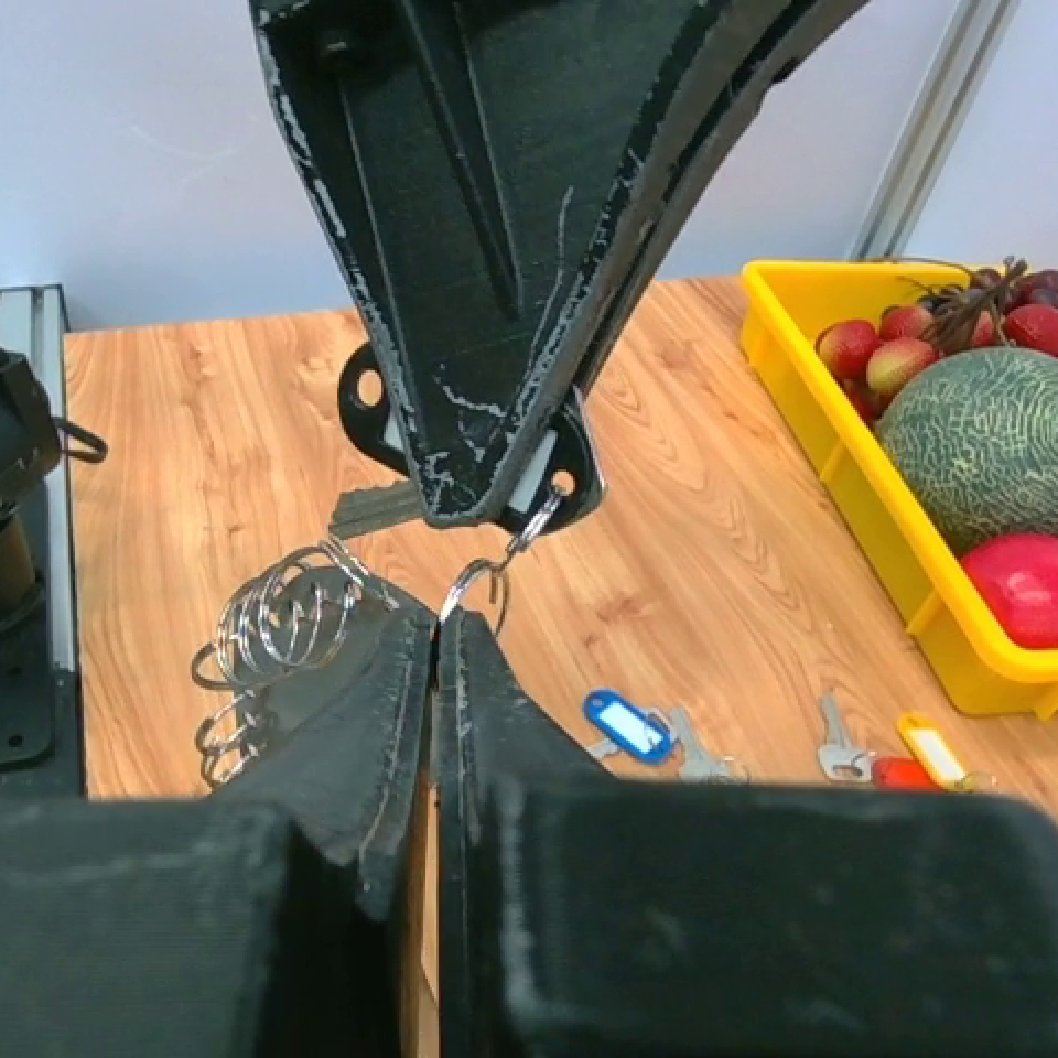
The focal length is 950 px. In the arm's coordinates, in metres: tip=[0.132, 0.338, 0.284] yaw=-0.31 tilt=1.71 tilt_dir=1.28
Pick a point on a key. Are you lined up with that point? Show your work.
Key: pixel (375, 508)
Going straight down, the gripper lands: below the image
Error right in the image ~ -0.005 m
Error up in the image ~ 0.026 m
Image right, in the arm's axes = (cos(yaw), sin(yaw)) = (cos(-0.31), sin(-0.31)) = (0.952, -0.305)
Image up, in the arm's axes = (-sin(yaw), cos(yaw)) = (0.305, 0.952)
Move = error right * image right + error up * image up = -0.005 * (0.952, -0.305) + 0.026 * (0.305, 0.952) = (0.003, 0.026) m
Target = tip + move = (0.132, 0.338) + (0.003, 0.026) = (0.135, 0.364) m
Distance to move = sqrt(0.003**2 + 0.026**2) = 0.026 m
Lined up (within 0.02 m)? 0.026 >= 0.02, so no
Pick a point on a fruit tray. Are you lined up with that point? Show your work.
Fruit tray: pixel (1003, 677)
Going straight down, the gripper lands: below the image
Error right in the image ~ 0.301 m
Error up in the image ~ 0.190 m
Image right, in the arm's axes = (cos(yaw), sin(yaw)) = (cos(-0.31), sin(-0.31)) = (0.952, -0.305)
Image up, in the arm's axes = (-sin(yaw), cos(yaw)) = (0.305, 0.952)
Move = error right * image right + error up * image up = 0.301 * (0.952, -0.305) + 0.190 * (0.305, 0.952) = (0.345, 0.089) m
Target = tip + move = (0.132, 0.338) + (0.345, 0.089) = (0.477, 0.427) m
Distance to move = sqrt(0.345**2 + 0.089**2) = 0.356 m
Lined up (within 0.02 m)? 0.356 >= 0.02, so no
